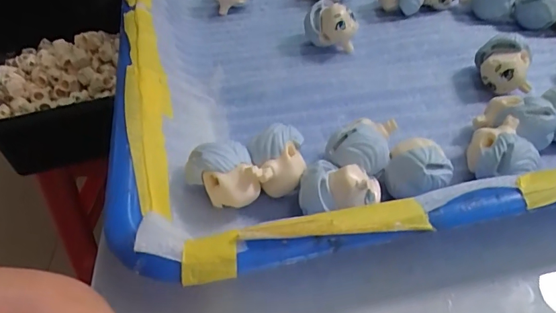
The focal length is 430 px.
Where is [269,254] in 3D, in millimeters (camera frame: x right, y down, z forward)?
(-2, 28, 125)

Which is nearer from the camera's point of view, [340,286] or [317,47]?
[340,286]

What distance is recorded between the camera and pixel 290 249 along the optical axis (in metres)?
0.125

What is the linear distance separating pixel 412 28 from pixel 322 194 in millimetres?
147

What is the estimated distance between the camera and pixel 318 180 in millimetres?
149

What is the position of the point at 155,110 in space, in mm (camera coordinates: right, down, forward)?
(-49, -18, 173)

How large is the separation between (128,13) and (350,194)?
149mm

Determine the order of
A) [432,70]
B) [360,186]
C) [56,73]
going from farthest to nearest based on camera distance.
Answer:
[56,73]
[432,70]
[360,186]

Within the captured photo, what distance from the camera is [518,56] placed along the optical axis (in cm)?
20.0

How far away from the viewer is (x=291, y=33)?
24.7 cm

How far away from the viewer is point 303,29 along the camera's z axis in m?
0.244

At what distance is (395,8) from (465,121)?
95 mm

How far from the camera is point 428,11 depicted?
262mm

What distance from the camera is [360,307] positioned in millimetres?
142

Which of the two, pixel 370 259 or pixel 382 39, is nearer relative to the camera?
pixel 370 259

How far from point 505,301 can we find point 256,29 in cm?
18.0

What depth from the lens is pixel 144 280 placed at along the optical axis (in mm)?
122

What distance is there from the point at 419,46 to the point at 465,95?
41mm

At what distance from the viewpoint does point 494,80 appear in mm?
205

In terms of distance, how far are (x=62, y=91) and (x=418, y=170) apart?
45.1cm

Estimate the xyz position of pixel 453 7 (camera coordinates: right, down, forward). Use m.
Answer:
(0.108, -0.092, 0.265)

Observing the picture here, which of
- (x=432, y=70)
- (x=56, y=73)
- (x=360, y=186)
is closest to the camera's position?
(x=360, y=186)
